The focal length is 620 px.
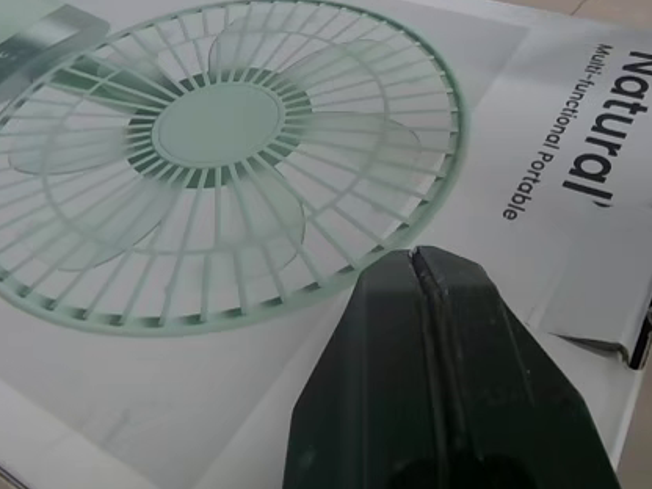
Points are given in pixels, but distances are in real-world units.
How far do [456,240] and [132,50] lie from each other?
4.07 inches

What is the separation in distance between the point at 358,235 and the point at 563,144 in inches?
1.84

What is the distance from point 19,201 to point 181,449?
2.68 inches

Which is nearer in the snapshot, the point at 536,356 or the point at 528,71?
the point at 536,356

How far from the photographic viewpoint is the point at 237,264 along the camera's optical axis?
0.114m

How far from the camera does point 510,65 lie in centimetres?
14.1

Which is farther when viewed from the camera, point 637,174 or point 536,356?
point 637,174

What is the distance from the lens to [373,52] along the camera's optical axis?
0.494 ft

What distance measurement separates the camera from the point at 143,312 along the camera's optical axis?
0.110 m

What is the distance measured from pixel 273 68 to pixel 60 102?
0.167 ft

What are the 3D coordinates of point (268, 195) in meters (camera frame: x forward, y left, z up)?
(0.124, 0.011, 0.010)

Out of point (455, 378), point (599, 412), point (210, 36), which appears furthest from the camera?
point (210, 36)

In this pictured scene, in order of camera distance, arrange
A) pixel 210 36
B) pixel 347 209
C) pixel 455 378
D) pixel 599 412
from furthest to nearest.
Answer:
1. pixel 210 36
2. pixel 347 209
3. pixel 599 412
4. pixel 455 378

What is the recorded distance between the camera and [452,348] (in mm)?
70

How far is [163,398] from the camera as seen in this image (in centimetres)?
9.9

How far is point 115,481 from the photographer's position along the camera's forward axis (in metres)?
0.091

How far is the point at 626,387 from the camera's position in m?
0.090

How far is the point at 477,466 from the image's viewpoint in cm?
5.9

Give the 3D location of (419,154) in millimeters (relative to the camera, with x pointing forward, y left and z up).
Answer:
(126, -19, 18)

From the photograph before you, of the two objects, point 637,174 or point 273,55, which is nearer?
point 637,174

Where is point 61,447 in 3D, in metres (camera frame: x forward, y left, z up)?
(0.096, 0.039, -0.030)

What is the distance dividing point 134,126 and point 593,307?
0.342 feet

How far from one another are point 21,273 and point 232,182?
4.2 centimetres
